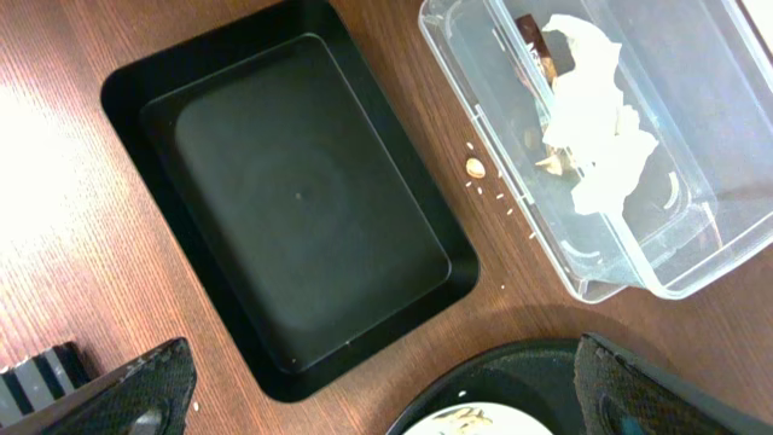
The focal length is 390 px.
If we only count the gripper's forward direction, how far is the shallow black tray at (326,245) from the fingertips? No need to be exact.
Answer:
about 0.21 meters
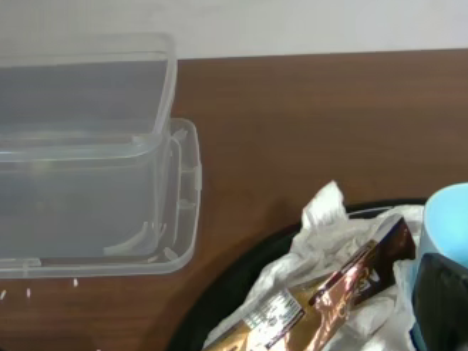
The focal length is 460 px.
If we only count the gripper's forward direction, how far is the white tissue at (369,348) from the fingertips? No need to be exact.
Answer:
about 0.09 meters
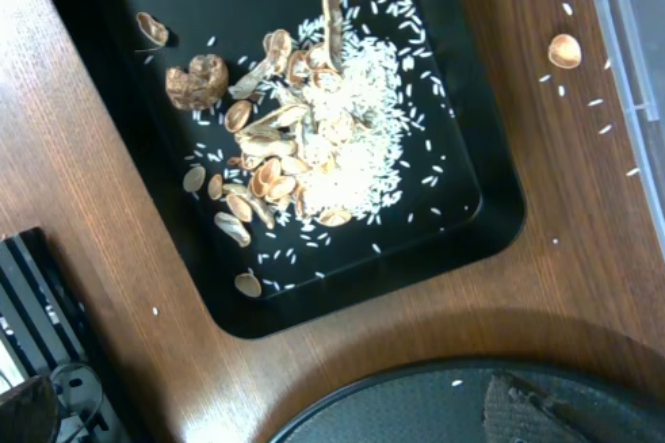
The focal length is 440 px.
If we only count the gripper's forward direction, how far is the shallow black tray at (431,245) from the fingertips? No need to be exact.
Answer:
about 0.18 meters
